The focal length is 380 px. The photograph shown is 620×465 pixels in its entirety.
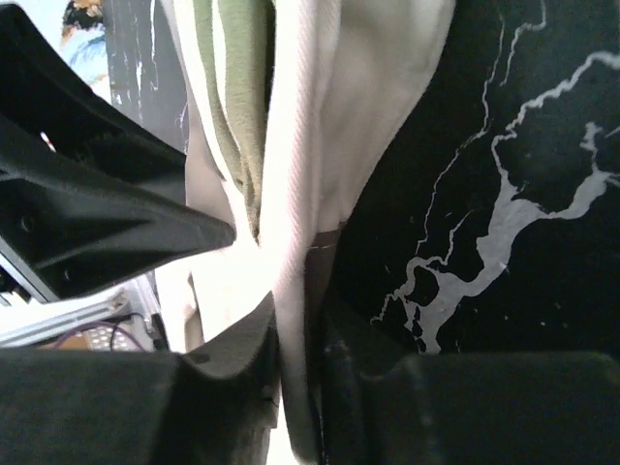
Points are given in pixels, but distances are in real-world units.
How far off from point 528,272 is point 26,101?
19.9 cm

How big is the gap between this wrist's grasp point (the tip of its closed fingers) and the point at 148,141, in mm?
104

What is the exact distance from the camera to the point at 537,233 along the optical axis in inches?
3.22

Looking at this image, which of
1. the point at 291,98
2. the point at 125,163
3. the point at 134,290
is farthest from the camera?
the point at 134,290

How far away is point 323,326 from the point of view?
0.102m

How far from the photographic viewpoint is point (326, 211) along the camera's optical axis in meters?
0.099

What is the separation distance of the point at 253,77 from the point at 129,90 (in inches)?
11.64

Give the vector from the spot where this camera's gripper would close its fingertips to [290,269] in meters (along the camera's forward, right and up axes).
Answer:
(-0.057, -0.003, 0.012)

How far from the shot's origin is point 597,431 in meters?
0.029

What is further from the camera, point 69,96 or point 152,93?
point 152,93

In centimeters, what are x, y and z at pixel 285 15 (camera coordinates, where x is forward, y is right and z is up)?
(7.4, -0.5, 4.4)

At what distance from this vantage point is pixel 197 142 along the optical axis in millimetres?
181

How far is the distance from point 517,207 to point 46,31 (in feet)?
1.638

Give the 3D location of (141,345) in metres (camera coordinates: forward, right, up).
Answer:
(0.550, -0.246, -0.158)

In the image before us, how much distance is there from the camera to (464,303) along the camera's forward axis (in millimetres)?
102

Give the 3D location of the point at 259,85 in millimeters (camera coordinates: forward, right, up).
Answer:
(106, -14, 42)

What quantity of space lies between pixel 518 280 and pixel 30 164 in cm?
15.6

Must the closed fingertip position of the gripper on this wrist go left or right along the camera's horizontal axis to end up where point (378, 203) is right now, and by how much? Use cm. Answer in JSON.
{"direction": "right", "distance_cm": 2.4}

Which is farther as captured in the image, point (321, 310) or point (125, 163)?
point (125, 163)

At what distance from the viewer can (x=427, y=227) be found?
0.347 ft

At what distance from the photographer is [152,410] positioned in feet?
0.098

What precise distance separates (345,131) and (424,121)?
2.2cm

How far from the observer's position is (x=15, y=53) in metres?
0.149

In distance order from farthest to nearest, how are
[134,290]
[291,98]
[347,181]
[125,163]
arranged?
[134,290] > [125,163] > [347,181] > [291,98]

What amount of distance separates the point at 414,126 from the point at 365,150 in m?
0.015

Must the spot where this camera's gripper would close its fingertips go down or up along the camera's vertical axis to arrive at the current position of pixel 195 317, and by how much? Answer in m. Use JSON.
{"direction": "down", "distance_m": 0.045}

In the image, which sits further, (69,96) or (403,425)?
(69,96)
